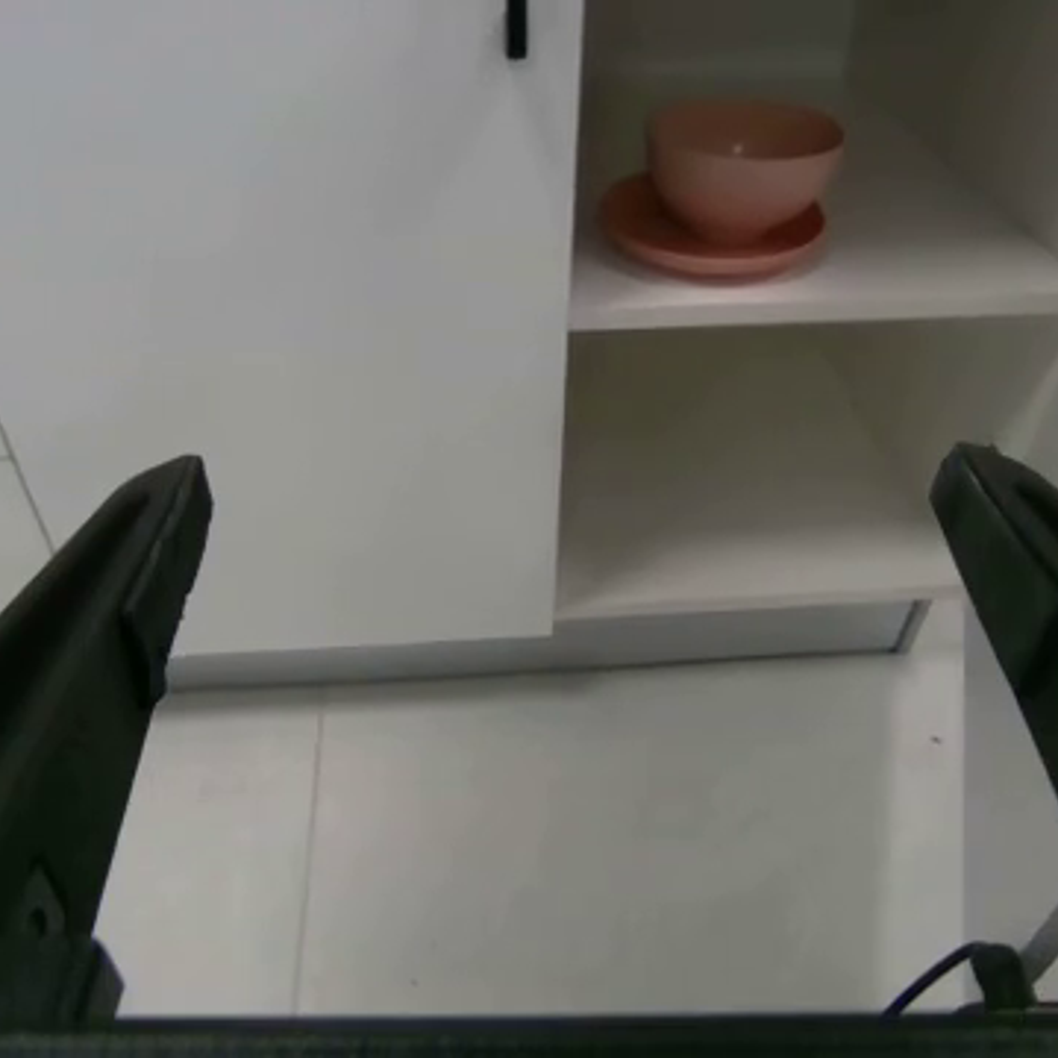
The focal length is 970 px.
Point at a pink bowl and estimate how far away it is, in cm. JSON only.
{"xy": [765, 174], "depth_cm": 64.8}
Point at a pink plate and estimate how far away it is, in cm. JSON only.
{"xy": [642, 224], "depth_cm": 70.1}
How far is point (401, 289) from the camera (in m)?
0.597
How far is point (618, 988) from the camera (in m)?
0.706
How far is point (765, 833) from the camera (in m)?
0.797
